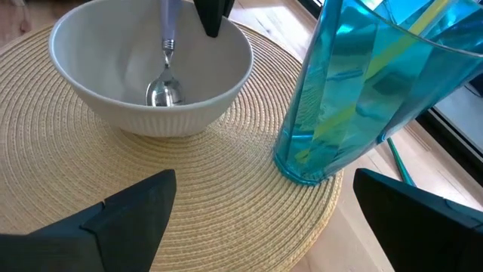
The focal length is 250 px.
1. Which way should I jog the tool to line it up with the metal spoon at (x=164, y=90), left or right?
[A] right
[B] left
[B] left
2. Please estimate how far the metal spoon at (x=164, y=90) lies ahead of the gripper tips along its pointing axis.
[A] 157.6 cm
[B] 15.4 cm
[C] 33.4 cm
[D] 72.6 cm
[B] 15.4 cm
